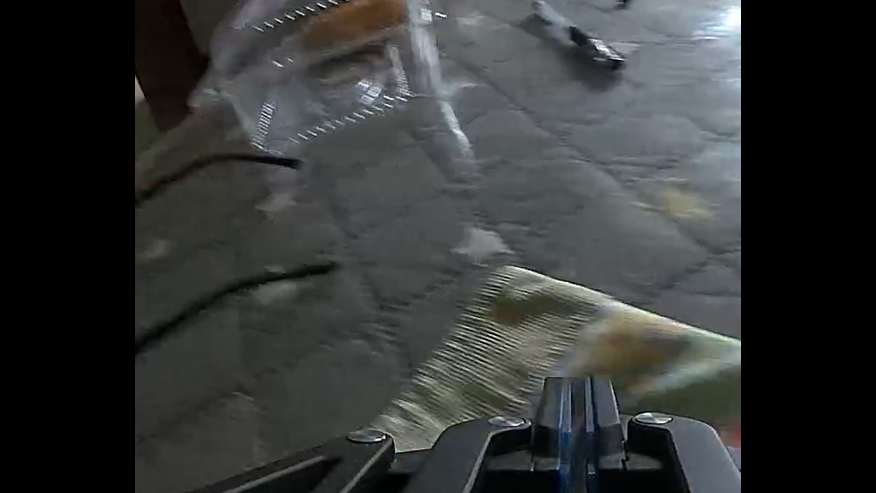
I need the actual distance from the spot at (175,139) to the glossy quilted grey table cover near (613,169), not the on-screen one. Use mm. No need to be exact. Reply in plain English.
The real-world distance between the spot at (175,139) and the glossy quilted grey table cover near (613,169) is approximately 323 mm.

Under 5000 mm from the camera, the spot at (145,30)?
Yes

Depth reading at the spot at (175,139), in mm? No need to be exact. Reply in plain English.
The spot at (175,139) appears at a camera distance of 436 mm.

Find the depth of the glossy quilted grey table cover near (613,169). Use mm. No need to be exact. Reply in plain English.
The camera's distance to the glossy quilted grey table cover near (613,169) comes out to 262 mm.

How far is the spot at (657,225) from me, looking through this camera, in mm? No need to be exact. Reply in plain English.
The range from the camera to the spot at (657,225) is 225 mm.

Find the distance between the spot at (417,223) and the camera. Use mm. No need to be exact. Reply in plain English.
Along the camera's viewing axis, the spot at (417,223) is 270 mm out.

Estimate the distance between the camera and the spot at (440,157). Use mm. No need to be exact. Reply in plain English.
The z-distance from the camera to the spot at (440,157) is 310 mm.

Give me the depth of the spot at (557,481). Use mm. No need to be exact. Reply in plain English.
The camera depth at the spot at (557,481) is 97 mm.

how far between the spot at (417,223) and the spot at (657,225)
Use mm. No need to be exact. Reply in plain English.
As the crow flies, the spot at (417,223) to the spot at (657,225) is 100 mm.

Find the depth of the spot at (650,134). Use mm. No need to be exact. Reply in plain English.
Looking through the camera, the spot at (650,134) is about 275 mm away.

